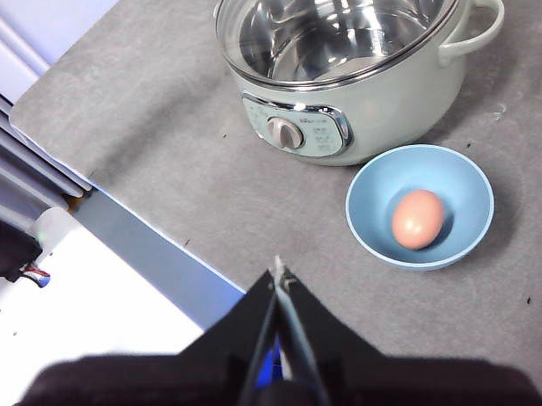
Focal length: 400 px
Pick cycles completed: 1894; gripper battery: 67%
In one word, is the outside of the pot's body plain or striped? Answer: Plain
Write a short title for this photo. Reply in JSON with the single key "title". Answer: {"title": "Countertop Scene Viewed from a Gripper"}
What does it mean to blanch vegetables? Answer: Boil briefly, then cool in ice water
Is it more than 47 centimeters from the camera to the spot at pixel (122, 77)? Reply YES or NO. Answer: YES
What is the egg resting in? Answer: The egg is resting in a blue bowl.
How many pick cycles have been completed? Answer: 1894 pick cycles
